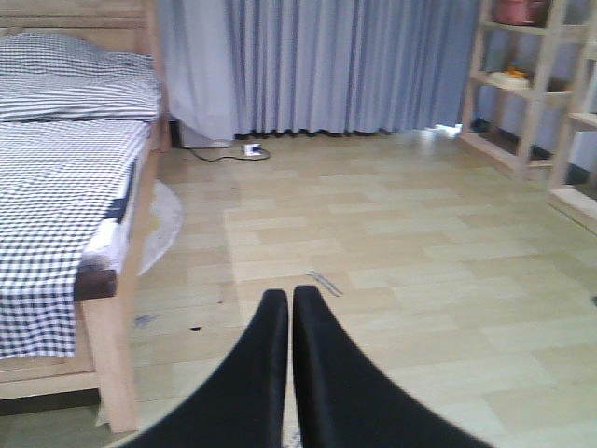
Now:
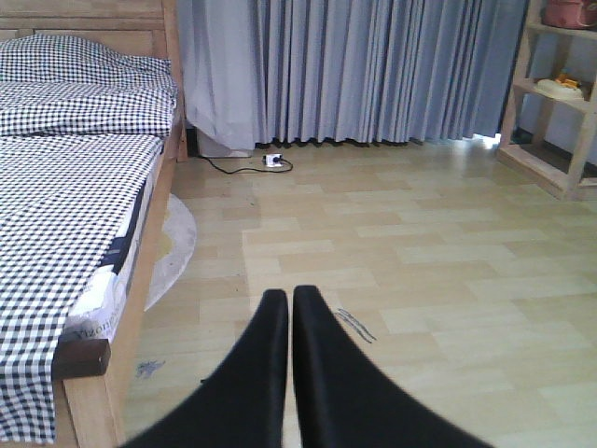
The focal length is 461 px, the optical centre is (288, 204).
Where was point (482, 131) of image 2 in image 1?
[444, 121]
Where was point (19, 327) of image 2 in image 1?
[42, 260]
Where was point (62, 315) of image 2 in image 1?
[78, 251]
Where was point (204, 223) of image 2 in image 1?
[188, 205]
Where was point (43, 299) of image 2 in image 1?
[60, 240]
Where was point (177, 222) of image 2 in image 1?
[164, 204]
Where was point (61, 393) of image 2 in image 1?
[78, 314]
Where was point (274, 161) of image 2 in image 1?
[253, 150]
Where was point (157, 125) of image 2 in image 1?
[144, 112]
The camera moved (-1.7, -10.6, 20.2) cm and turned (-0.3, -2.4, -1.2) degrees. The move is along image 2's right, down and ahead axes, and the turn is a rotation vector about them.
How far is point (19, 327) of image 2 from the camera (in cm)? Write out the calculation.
In image 1: (42, 260)
Lens distortion: small
Without the rotation = (42, 260) rotated by (0.3, 2.4, 1.2) degrees = (65, 252)
Disparity in y = 252 - 327 = -75 px
Pixels from centre = 252 - 204 = 48 px
Depth = (focal length × move down - pixels from centre × move ahead) / disparity = (461 × (-10.6) - 48 × 20.2) / (-75) = (-4886.6 - 969.6) / (-75) = -5856.2 / (-75) = 78.1 cm
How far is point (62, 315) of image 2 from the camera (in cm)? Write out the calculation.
In image 1: (78, 251)
Lens distortion: small
Without the rotation = (78, 251) rotated by (0.3, 2.4, 1.2) degrees = (100, 244)
Disparity in y = 244 - 315 = -71 px
Pixels from centre = 244 - 204 = 40 px
Depth = (focal length × move down - pixels from centre × move ahead) / disparity = (461 × (-10.6) - 40 × 20.2) / (-71) = (-4886.6 - 808) / (-71) = -5694.6 / (-71) = 80.2 cm
